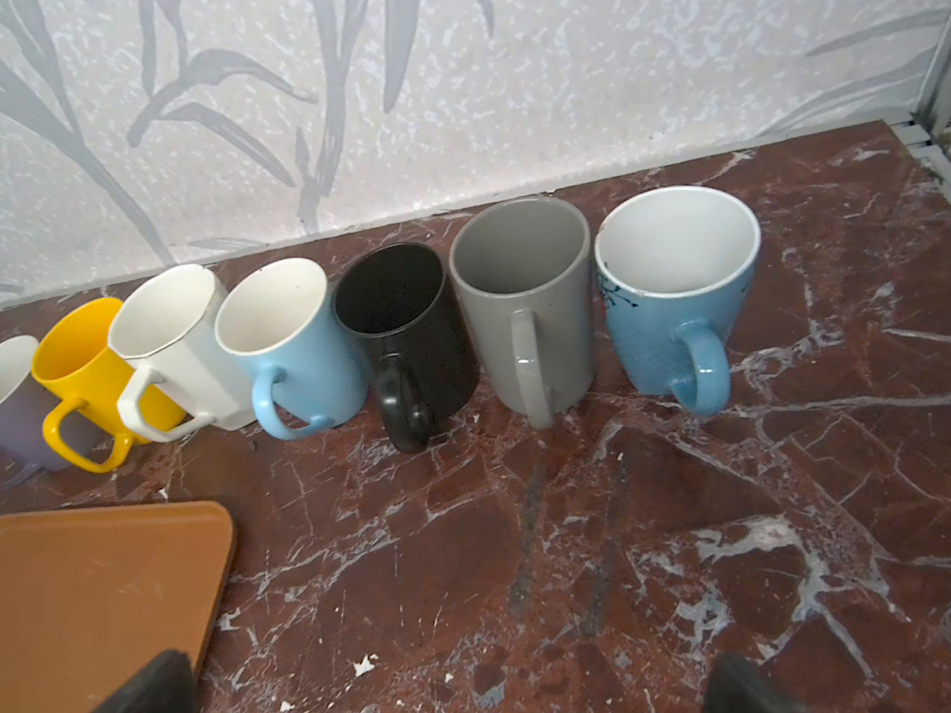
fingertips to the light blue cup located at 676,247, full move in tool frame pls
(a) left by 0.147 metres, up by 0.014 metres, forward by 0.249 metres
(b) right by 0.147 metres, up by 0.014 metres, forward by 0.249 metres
b
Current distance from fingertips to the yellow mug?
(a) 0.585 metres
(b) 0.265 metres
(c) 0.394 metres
c
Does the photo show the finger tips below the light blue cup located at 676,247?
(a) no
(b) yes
b
